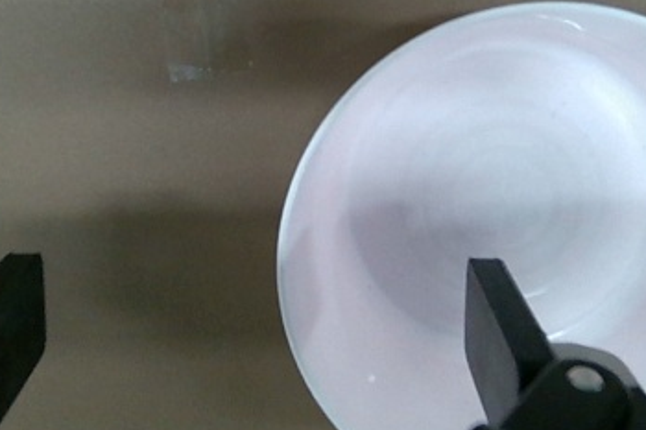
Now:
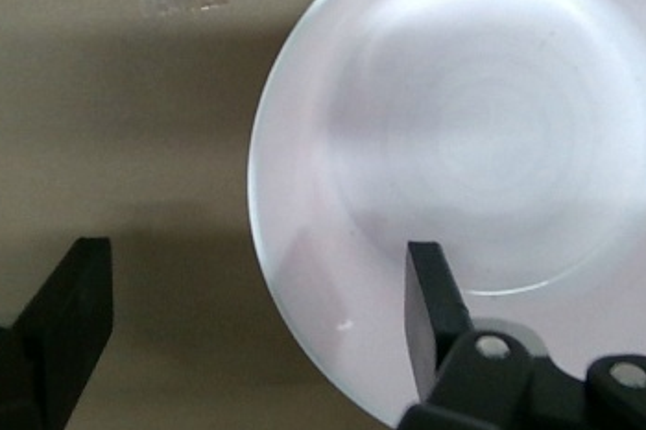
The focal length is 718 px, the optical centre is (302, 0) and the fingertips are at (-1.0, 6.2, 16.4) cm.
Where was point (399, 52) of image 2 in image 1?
[415, 120]
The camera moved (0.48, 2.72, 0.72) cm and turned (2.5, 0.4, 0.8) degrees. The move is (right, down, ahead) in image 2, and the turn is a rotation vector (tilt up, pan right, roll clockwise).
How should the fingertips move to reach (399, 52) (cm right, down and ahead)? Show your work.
Same point in image 1: (415, 120)
Lens distortion: small
With the camera's turn undone = (415, 120) rotated by (-2.5, -0.4, -0.8) degrees = (413, 151)
Parallax in y = 151 - 52 = 99 px
Pixels from centre = 151 - 0 = 151 px
Depth = (focal length · move down - pixels from centre · move ahead) / parallax = (718 · 2.72 - 151 · 0.72) / 99 = (1952.96 - 108.72) / 99 = 1844.24 / 99 = 18.6 cm
Right of the camera = (x - centre x) · depth / focal length = (399 - 302) · 18.6 / 718 = 2.5 cm
Down from the camera = (y - centre y) · depth / focal length = (52 - 0) · 18.6 / 718 = 1.3 cm
From the fingertips = (right, down, depth) - fingertips = (2.5, 1.3, 18.6) - (-1.0, 6.2, 16.4) = (3.5, -4.9, 2.2) cm
Between the fingers? no
